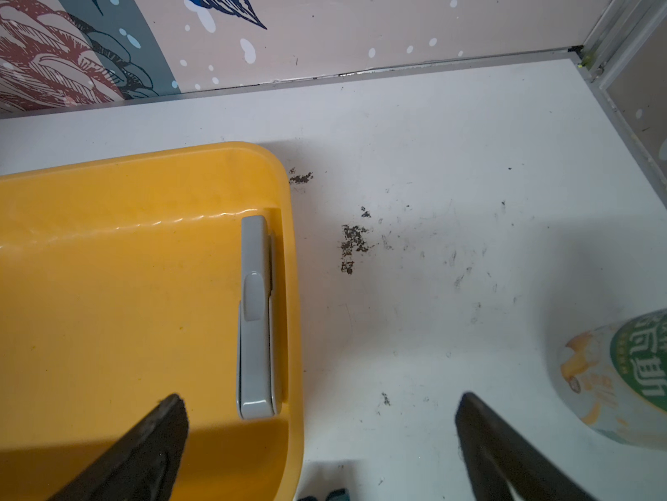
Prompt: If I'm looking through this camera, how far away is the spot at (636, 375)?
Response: 14.8 cm.

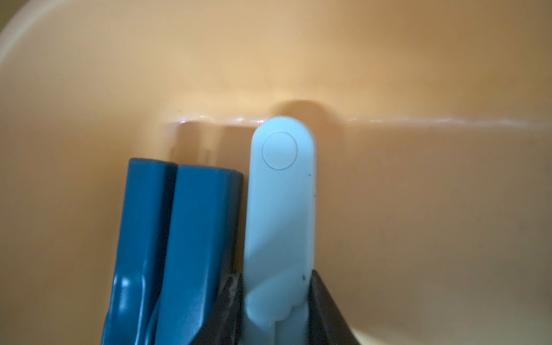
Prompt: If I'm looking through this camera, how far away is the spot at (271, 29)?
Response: 7.0 cm.

